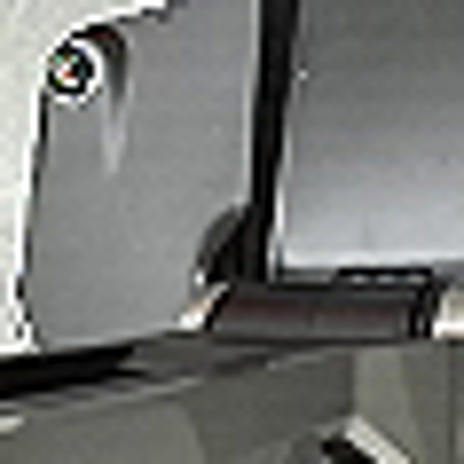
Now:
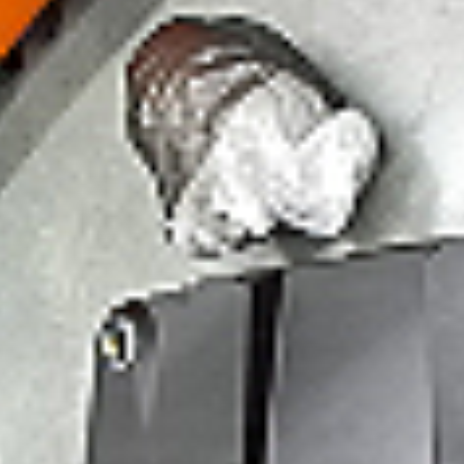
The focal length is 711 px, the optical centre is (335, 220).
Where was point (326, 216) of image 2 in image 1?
out of view
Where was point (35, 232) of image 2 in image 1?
out of view
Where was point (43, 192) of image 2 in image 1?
out of view
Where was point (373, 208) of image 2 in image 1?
out of view
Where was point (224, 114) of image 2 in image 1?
out of view
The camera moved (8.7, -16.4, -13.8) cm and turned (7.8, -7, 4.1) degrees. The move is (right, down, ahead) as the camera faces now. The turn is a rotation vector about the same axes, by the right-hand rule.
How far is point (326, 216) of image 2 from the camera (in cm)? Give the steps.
Match in image 1: out of view, so can't triangulate
Depth by eye ≈ 84.9 cm
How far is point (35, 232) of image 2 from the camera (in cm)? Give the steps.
Match in image 1: out of view, so can't triangulate
Depth by eye ≈ 136.6 cm
